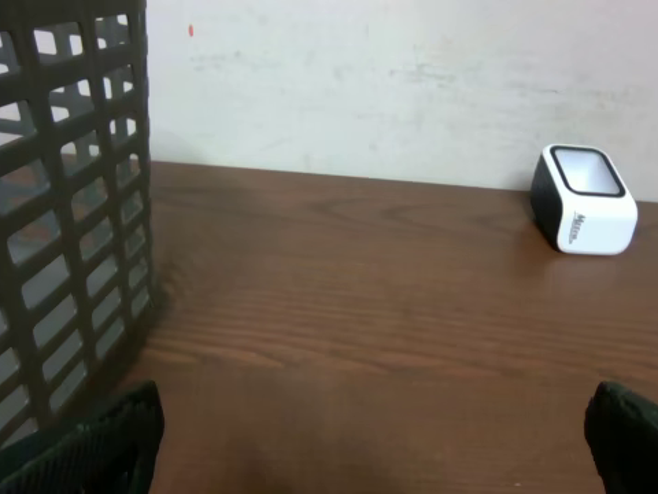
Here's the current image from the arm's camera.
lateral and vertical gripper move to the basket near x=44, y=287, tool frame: Left: 5.7 in, then down: 1.2 in.
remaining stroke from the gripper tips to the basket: 3.8 in.
